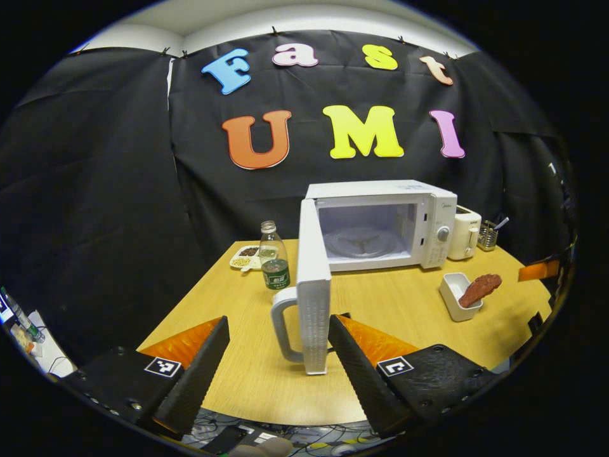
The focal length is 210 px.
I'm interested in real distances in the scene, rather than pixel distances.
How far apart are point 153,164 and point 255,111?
50.4cm

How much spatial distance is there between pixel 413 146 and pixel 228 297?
97.0cm

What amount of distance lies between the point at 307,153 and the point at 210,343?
0.82m

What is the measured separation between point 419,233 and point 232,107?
89.9 centimetres

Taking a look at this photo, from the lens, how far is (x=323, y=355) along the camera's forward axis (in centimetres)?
19.5

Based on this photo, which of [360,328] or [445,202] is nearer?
[360,328]

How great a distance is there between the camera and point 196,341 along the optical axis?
0.09m

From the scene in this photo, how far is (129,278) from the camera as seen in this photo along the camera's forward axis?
1.744 ft

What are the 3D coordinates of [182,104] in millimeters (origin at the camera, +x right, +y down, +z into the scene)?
(-546, -670, 645)

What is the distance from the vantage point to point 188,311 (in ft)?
1.25

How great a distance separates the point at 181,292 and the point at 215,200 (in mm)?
508

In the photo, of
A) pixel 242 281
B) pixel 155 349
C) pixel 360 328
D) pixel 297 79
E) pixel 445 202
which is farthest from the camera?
pixel 297 79

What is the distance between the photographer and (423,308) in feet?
1.17

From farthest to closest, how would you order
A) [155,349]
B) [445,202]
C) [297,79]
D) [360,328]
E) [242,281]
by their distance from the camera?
[297,79]
[242,281]
[445,202]
[360,328]
[155,349]

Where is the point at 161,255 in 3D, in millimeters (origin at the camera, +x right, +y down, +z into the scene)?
(-586, 126, 677)

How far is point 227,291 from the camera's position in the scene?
1.561ft

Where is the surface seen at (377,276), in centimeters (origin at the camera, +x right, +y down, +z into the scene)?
(19.6, 14.3, 50.3)

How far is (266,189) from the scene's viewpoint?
0.81m

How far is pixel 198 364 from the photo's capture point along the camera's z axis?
7.0 centimetres

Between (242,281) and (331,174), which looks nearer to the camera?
(242,281)

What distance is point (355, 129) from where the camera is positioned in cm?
75.3

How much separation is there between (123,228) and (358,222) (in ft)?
2.79

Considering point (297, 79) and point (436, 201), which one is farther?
point (297, 79)
